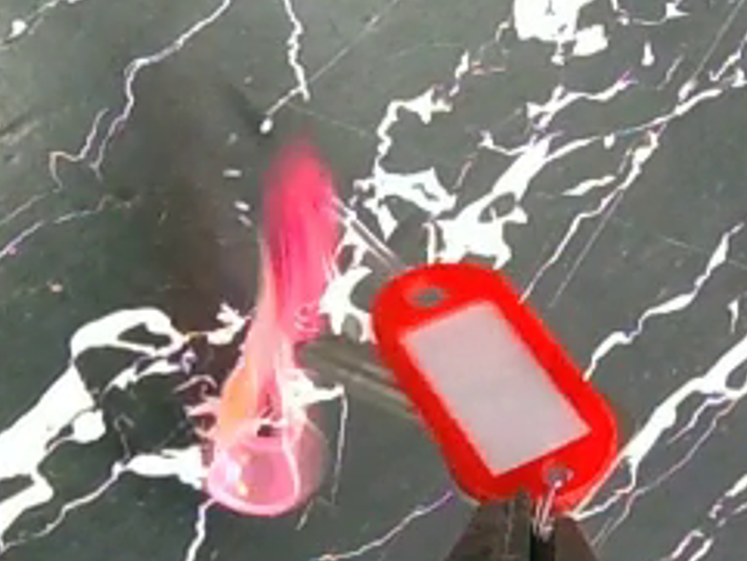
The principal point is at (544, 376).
<question>Tell me the x, y and z of the red tag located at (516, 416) as seen from the camera, in mm, with x right, y down, z forward.</question>
<answer>(-4, 5, 163)</answer>
